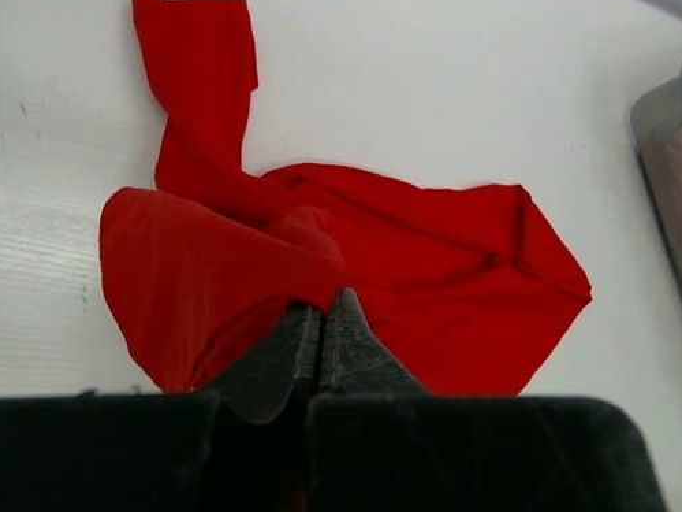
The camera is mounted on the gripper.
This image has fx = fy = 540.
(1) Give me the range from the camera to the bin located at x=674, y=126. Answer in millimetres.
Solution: 514 mm
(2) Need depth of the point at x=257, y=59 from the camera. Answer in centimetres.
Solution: 41.7 cm
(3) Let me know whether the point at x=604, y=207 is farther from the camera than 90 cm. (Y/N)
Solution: N
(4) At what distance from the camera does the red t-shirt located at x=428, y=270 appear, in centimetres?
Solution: 45.6 cm
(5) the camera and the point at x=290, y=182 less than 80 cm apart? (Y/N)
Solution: Y
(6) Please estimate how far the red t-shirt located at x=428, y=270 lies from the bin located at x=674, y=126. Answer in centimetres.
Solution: 29.7 cm
